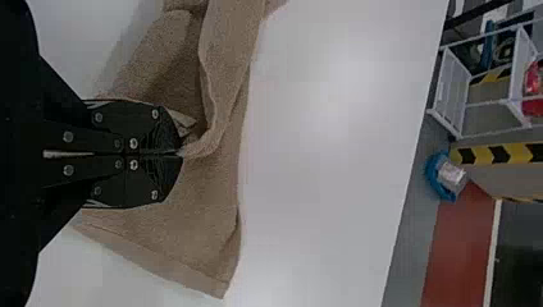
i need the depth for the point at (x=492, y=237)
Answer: 234.2 cm
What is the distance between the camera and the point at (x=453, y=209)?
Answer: 203.7 cm
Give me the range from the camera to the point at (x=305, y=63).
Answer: 34.3 cm
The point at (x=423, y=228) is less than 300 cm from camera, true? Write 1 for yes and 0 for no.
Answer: 1
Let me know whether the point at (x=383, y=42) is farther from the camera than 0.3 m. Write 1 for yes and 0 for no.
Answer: 1
